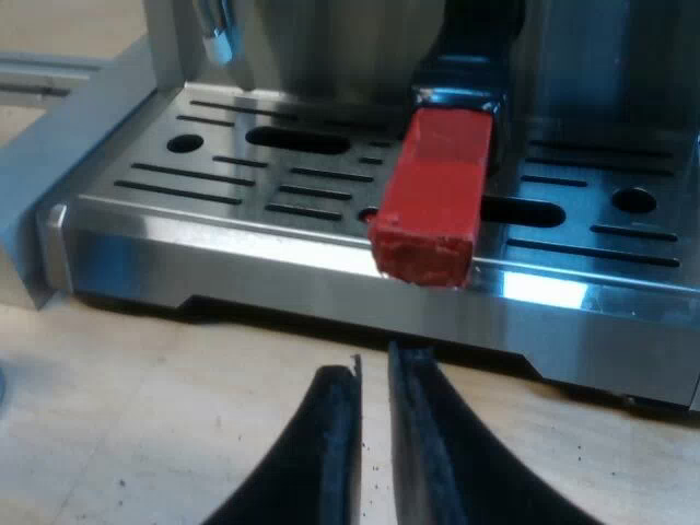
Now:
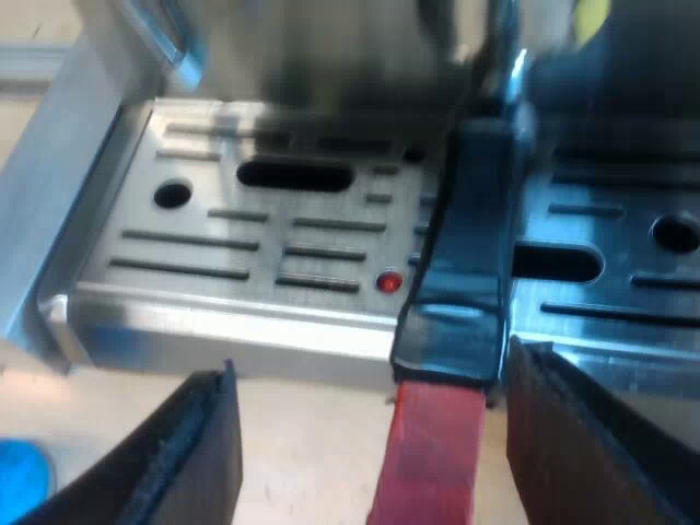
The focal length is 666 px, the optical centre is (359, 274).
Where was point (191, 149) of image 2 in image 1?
[210, 116]
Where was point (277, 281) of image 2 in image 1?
[266, 207]
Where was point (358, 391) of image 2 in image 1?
[327, 338]
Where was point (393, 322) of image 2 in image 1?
[369, 242]
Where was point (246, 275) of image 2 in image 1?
[239, 201]
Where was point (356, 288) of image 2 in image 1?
[338, 217]
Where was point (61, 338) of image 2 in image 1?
[49, 252]
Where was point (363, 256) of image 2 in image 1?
[349, 196]
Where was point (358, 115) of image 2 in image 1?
[360, 108]
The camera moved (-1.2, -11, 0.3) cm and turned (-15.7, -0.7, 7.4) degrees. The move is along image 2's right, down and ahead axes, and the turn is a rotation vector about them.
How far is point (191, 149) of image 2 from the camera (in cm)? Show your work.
In image 1: (210, 116)
Lens distortion: small
Without the rotation = (210, 116) rotated by (15.7, 0.7, -7.4) degrees = (169, -71)
Shift in y = -71 - 149 = -220 px
Pixels from centre = -71 - 274 = -345 px
Depth = (focal length × move down - pixels from centre × move ahead) / shift = (666 × (-11) - (-345) × 0.3) / (-220) = (-7326 - (-103.5)) / (-220) = -7222.5 / (-220) = 32.8 cm
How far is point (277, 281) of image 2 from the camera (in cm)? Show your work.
In image 1: (266, 207)
Lens distortion: small
Without the rotation = (266, 207) rotated by (15.7, 0.7, -7.4) degrees = (248, 27)
Shift in y = 27 - 281 = -254 px
Pixels from centre = 27 - 274 = -247 px
Depth = (focal length × move down - pixels from centre × move ahead) / shift = (666 × (-11) - (-247) × 0.3) / (-254) = (-7326 - (-74.1)) / (-254) = -7251.9 / (-254) = 28.6 cm
